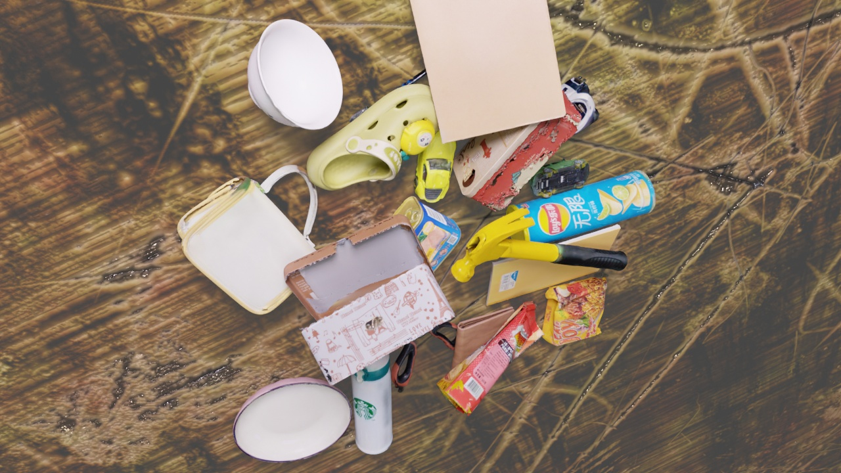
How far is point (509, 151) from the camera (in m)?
0.74
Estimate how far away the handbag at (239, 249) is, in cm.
78.1
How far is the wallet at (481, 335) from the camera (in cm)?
102.4
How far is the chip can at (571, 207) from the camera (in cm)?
90.0
